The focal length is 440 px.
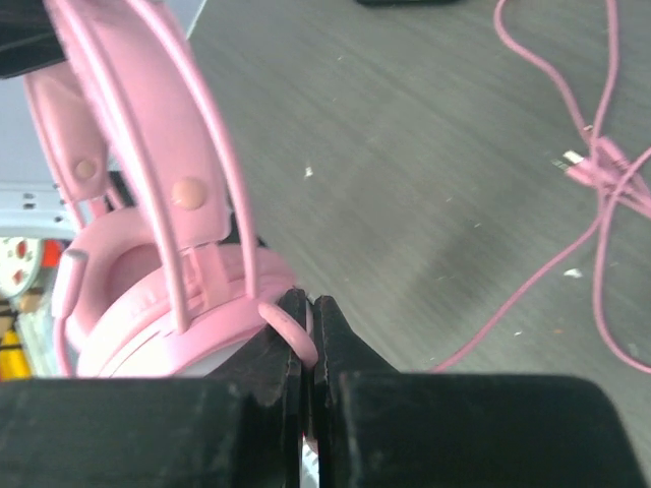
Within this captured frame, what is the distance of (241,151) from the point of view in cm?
55.8

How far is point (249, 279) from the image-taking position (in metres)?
0.169

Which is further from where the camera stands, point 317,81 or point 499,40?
point 317,81

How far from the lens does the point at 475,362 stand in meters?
0.374

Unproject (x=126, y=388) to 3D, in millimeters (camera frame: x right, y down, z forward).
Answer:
(-15, 11, 33)

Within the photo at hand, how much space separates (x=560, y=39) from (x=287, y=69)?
0.291 metres

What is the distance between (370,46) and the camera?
456 millimetres

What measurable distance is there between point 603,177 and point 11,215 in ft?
1.663

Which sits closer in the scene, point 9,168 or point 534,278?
point 534,278

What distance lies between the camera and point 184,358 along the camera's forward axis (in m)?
0.153

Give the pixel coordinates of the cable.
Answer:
[288, 325]

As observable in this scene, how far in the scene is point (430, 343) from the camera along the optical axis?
15.66 inches

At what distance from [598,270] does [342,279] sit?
22.8 centimetres

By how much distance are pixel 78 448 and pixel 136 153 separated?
0.131 meters

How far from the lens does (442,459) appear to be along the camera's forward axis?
0.100ft

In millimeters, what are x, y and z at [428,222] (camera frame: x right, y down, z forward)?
(95, -20, 406)

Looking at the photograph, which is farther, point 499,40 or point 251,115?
point 251,115

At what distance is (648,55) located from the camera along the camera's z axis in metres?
0.317
